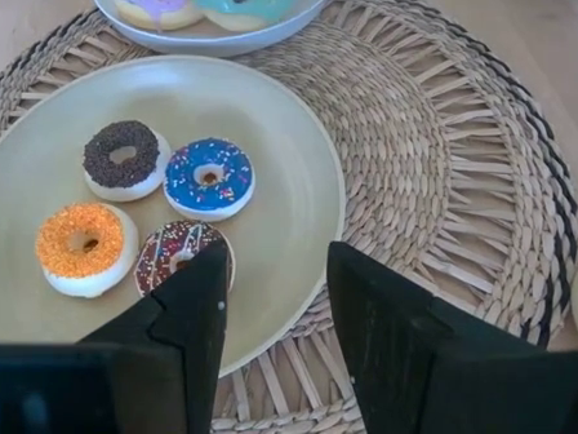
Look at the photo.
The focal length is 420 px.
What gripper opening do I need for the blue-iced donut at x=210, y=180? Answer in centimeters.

Roughly 4.6 centimeters.

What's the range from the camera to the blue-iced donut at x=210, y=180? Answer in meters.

That's 0.223 meters.

